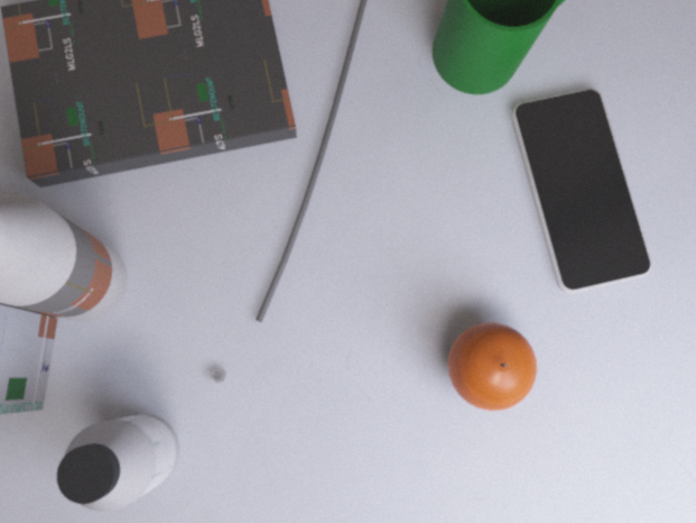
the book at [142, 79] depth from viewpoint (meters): 0.53
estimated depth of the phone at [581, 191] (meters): 0.55
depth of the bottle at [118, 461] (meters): 0.40
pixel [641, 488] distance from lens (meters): 0.52
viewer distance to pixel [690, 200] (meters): 0.56
